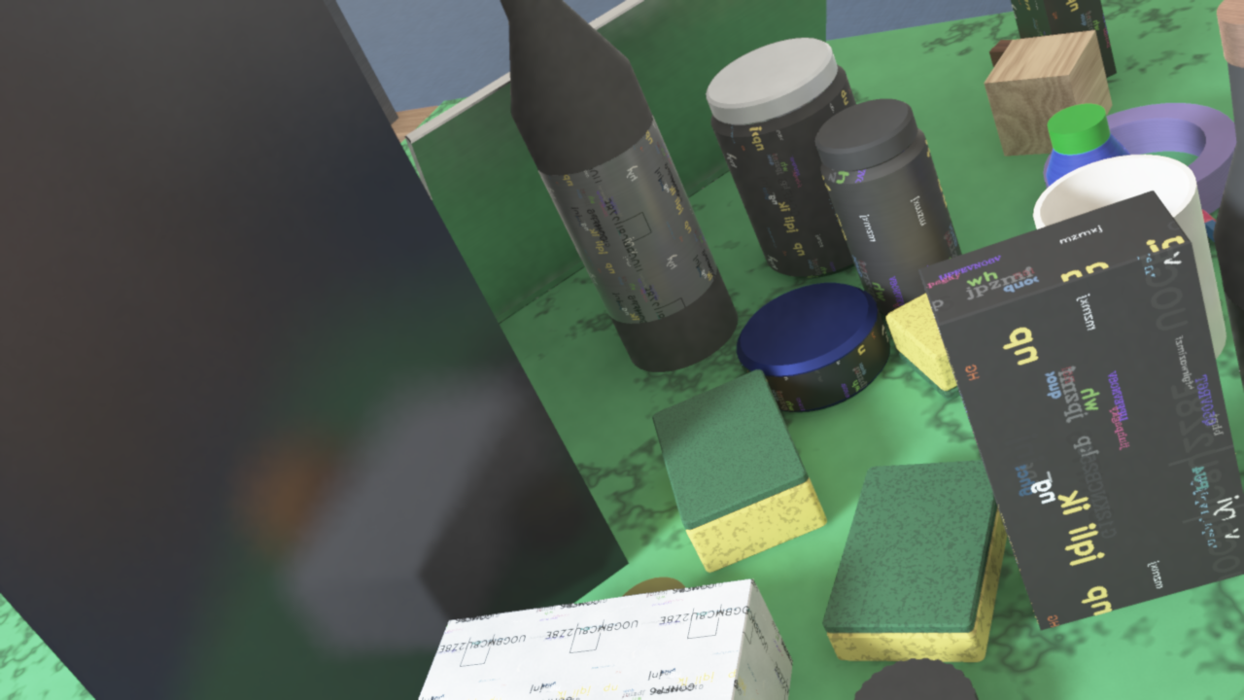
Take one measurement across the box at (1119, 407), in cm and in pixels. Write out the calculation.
True span ~ 9.2 cm
Endpoints: (981, 454), (1218, 375)
Apparent span = sqrt((1218 - 981)**2 + (454 - 375)**2) = 250 px
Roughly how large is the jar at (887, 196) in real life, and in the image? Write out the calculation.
True span ~ 11.6 cm
Endpoints: (855, 105), (923, 294)
Apparent span = sqrt((923 - 855)**2 + (294 - 105)**2) = 201 px
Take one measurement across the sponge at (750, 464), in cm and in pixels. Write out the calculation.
True span ~ 6.7 cm
Endpoints: (674, 497), (794, 446)
Apparent span = sqrt((794 - 674)**2 + (497 - 446)**2) = 130 px
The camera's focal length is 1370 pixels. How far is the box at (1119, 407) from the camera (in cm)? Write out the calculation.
Distance = focal length * true span / apparent span = 1370 * 9.2 / 250 = 50.4 cm
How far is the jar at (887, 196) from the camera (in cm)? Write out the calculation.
Distance = focal length * true span / apparent span = 1370 * 11.6 / 201 = 79.1 cm
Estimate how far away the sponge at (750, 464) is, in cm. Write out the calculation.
Distance = focal length * true span / apparent span = 1370 * 6.7 / 130 = 70.6 cm
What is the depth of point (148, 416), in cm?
58.8
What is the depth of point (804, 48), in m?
0.85
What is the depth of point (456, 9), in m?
4.32
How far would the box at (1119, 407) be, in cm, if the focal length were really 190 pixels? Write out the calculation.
Distance = focal length * true span / apparent span = 190 * 9.2 / 250 = 7.0 cm
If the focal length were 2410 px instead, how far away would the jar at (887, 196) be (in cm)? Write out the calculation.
Distance = focal length * true span / apparent span = 2410 * 11.6 / 201 = 139.1 cm
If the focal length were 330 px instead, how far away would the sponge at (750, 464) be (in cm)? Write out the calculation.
Distance = focal length * true span / apparent span = 330 * 6.7 / 130 = 17.0 cm
